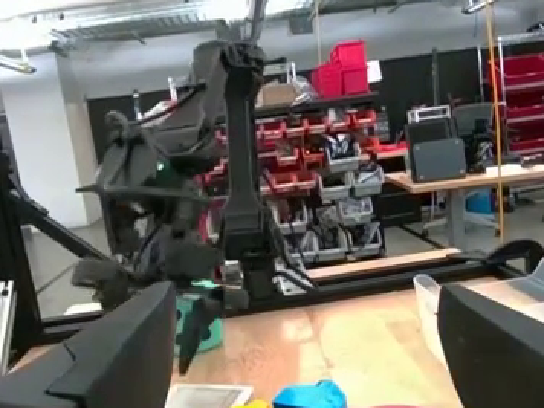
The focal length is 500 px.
pixel x=485, y=228–pixel x=387, y=388 distance (m) = 3.74
3D distance between pixel x=83, y=14 and pixel x=165, y=28 (m) = 0.79
pixel x=165, y=28 camera depth (m) = 5.01
